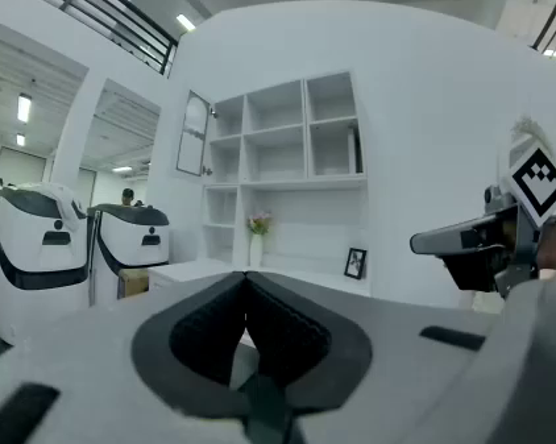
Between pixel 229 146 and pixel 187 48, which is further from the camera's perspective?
pixel 187 48

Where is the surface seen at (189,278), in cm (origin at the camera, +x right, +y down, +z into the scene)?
(-40.1, 27.8, 87.7)

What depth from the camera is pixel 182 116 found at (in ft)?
3.256

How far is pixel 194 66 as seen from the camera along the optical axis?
1713 mm

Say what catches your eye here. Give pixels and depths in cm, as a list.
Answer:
- white shelf cabinet [295,149]: 127.2 cm

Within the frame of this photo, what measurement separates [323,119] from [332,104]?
4.69 inches

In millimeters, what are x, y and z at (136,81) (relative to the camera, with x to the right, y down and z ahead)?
(-1550, -1517, 1481)

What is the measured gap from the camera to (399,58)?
1003mm

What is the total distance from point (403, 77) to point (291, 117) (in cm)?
82.3

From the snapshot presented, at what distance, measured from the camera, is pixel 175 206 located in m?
1.699

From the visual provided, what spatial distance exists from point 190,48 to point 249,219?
248.5cm

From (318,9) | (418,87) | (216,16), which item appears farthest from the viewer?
(216,16)

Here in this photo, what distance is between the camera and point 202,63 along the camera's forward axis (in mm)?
1664

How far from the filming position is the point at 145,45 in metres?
1.598

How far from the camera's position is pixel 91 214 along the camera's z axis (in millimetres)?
1158

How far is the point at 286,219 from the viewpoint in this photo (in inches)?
50.86

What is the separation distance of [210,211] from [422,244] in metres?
1.252

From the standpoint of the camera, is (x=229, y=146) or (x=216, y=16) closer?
(x=229, y=146)
